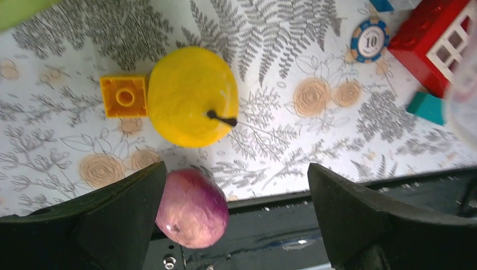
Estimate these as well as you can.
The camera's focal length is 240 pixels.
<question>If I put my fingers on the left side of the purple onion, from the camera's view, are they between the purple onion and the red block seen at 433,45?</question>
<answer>No.</answer>
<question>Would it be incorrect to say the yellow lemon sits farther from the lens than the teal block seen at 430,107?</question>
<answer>Yes.</answer>
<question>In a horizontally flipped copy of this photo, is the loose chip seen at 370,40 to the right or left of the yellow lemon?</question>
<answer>Left.</answer>
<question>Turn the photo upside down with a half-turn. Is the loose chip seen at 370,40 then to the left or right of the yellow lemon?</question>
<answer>Left.</answer>
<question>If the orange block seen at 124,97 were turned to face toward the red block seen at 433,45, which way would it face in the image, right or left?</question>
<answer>Right.</answer>
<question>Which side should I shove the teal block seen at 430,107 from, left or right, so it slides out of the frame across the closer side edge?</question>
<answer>Left.</answer>
